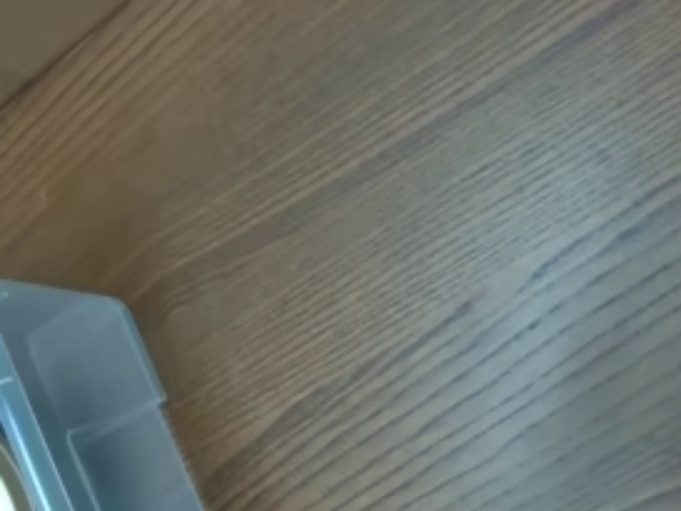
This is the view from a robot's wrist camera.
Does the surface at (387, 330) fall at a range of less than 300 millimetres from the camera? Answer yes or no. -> No.
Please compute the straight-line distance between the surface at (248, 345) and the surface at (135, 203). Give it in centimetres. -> 11.0 centimetres.
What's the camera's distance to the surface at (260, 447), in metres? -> 0.441 metres.
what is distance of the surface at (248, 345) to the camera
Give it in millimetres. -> 446 millimetres.
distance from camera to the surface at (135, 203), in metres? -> 0.477 metres.
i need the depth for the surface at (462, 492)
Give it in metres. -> 0.398 metres.
